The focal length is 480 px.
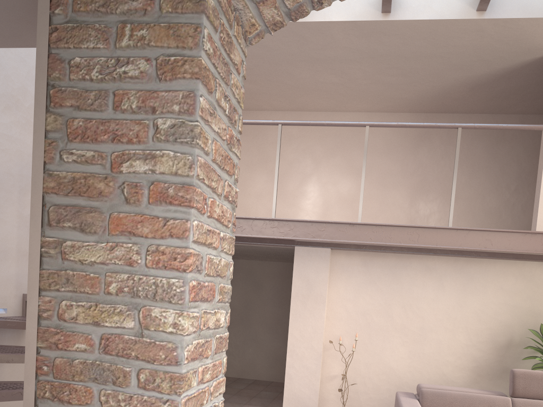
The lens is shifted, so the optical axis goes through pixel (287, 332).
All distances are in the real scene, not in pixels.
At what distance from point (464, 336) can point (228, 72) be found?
4558 millimetres

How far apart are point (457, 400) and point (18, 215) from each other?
13.2 ft

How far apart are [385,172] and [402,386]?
341cm

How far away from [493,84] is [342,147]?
2.15m

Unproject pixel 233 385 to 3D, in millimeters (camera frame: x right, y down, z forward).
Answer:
(-858, 842, 7609)

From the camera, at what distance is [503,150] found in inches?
269

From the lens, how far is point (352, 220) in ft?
23.7

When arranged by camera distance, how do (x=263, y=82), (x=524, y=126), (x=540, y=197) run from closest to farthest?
1. (x=524, y=126)
2. (x=540, y=197)
3. (x=263, y=82)

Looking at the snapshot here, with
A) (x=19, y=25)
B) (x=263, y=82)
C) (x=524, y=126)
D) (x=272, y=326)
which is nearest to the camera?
(x=19, y=25)

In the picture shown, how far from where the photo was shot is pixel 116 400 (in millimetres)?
1264

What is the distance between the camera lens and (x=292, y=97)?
6774 millimetres

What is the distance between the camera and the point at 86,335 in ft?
4.16

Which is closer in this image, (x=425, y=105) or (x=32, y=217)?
(x=32, y=217)

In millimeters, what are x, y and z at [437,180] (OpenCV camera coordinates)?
(2184, -2207, 7002)

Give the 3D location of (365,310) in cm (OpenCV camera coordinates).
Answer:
(89, -25, 549)

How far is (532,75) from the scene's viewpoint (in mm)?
5646

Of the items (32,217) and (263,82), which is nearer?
(32,217)

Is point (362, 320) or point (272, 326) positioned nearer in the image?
point (362, 320)

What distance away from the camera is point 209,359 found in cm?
145

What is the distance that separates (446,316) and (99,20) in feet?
15.5

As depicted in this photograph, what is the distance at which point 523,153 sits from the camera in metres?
6.79

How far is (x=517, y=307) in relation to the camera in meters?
5.22

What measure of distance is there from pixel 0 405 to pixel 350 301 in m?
3.57
